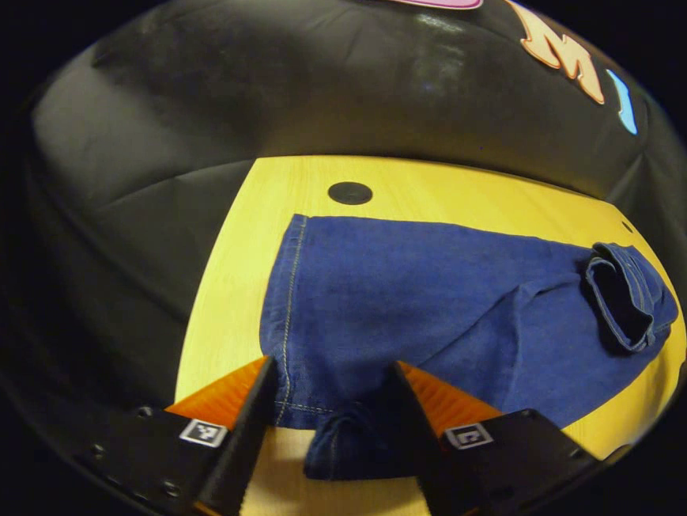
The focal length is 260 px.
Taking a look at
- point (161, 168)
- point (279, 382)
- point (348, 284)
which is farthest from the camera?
point (161, 168)

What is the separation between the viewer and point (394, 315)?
17.1cm

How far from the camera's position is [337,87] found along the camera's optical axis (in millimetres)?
276

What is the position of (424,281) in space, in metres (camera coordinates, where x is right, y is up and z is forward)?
(0.064, -0.021, 0.193)

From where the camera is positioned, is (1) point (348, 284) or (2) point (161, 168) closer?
(1) point (348, 284)

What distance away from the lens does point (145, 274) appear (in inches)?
15.29

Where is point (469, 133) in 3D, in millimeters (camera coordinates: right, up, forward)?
(213, 241, 340)

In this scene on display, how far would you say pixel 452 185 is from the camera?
0.336 m

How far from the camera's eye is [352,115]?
0.318m

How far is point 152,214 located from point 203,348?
34.9 centimetres

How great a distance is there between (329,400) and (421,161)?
412 mm

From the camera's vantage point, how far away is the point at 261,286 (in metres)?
0.191

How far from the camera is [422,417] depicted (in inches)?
2.95

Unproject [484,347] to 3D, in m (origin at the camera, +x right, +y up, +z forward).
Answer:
(0.102, -0.071, 0.150)

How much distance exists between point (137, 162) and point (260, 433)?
0.434m

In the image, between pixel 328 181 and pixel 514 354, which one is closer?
pixel 514 354

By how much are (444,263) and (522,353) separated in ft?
0.363

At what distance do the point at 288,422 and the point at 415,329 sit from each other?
107mm

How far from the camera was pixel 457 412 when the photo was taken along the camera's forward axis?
7.5 centimetres

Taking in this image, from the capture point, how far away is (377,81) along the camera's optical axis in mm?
271

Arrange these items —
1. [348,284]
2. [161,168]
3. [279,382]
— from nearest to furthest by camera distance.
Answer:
[279,382], [348,284], [161,168]

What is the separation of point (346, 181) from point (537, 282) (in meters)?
0.262
